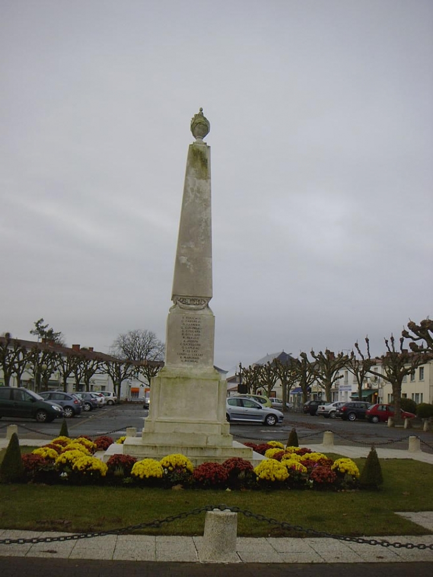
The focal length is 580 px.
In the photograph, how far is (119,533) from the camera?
644 cm

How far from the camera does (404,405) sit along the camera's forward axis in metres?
51.4

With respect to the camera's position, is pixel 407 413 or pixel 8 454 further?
pixel 407 413

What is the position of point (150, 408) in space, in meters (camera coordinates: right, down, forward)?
(-1.38, 2.52, 12.25)

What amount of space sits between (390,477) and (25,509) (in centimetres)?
819

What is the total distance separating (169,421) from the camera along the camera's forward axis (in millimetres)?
12047

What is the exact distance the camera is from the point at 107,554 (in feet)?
20.9

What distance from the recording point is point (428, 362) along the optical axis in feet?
180

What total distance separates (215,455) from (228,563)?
18.7ft

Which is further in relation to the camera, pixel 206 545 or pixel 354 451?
pixel 354 451

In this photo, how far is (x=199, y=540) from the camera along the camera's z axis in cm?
701

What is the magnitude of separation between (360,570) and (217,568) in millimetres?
1552

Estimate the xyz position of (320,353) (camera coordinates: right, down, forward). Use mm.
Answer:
(10497, 6579, 58844)

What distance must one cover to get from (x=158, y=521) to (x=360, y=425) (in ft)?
111

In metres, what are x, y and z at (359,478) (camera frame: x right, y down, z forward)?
(2.68, 3.57, 10.97)

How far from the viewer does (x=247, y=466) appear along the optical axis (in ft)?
34.1

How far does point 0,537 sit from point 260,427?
2356 cm

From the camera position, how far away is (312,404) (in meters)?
54.0

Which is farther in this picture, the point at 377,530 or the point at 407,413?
the point at 407,413

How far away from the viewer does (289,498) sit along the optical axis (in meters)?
9.59

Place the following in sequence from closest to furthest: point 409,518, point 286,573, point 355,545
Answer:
point 286,573 → point 355,545 → point 409,518

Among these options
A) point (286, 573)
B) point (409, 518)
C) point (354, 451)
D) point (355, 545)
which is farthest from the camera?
point (354, 451)

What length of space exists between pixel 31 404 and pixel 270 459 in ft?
64.9
